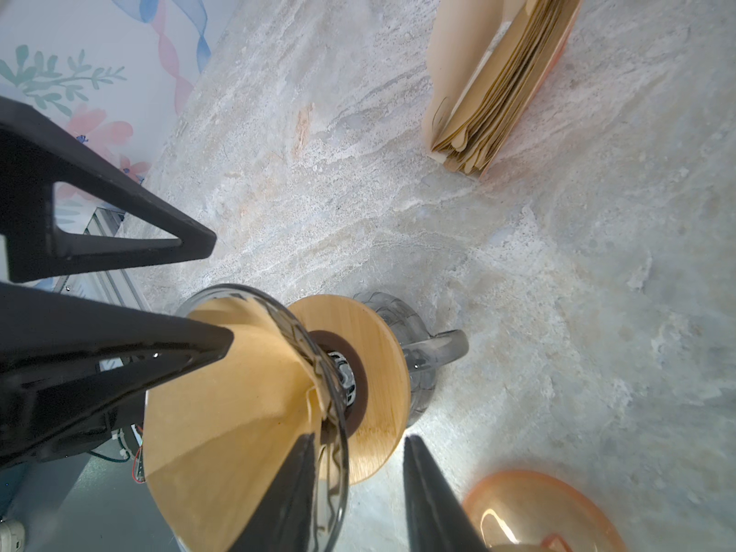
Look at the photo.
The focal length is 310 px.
How far does the point at 422,206 lie from the point of view of this shot (cm)?
=> roughly 27.6cm
Need depth of the coffee filter seen at 227,406 from the camera. (in cm)
=> roughly 15.6cm
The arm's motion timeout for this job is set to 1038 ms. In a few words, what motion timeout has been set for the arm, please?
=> It is 1038 ms.
Looking at this photo, what's the depth of the point at 61,321 (cm)?
=> roughly 7.5cm
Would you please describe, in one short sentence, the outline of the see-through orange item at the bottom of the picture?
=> Its visible outline is rounded, like part of a circle.
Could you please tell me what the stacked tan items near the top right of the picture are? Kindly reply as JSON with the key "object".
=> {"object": "stack of paper coffee filters"}
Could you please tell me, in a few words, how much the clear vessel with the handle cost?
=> Sorry, the photo can't show that.
